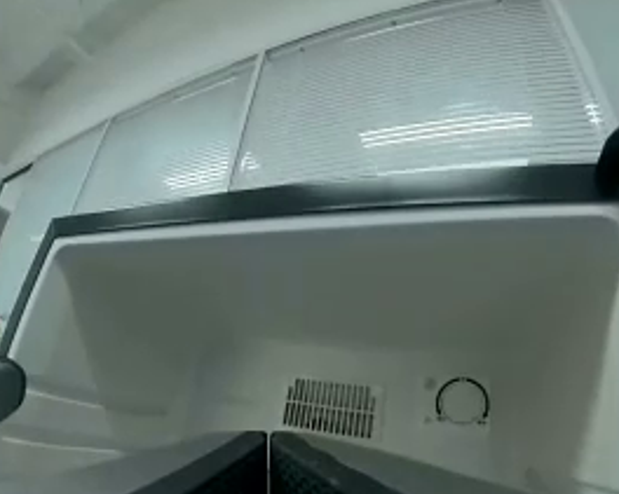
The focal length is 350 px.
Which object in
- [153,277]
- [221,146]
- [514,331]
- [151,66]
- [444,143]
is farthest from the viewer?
[151,66]

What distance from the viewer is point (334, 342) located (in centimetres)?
33.0

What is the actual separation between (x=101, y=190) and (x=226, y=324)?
5.172 ft

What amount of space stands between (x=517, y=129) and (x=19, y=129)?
411.8 centimetres

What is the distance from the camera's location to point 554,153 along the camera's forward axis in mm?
752

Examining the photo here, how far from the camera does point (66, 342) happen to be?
24.6 centimetres

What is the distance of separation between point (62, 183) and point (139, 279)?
83.56 inches

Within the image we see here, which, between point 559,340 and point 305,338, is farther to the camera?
point 305,338

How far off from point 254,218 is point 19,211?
9.037ft

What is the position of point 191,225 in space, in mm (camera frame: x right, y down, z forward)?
(-71, -13, 204)

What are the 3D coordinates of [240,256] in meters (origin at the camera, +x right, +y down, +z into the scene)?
(-0.041, 0.005, 0.208)

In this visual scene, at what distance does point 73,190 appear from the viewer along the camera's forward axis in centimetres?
171.6

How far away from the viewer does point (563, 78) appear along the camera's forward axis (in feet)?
2.63

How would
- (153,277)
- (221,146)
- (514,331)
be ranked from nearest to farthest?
(514,331)
(153,277)
(221,146)

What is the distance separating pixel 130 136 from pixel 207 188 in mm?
789

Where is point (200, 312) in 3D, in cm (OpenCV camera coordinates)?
(-10.2, 6.2, 31.8)

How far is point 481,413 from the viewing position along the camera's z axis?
0.27 meters

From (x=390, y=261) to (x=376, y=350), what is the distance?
16.9cm

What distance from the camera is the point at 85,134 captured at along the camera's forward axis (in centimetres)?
194.9

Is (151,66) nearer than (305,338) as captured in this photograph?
No

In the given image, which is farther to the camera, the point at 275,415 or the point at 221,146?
the point at 221,146

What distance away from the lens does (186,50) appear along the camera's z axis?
5.668 ft

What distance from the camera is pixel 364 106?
104.8 cm
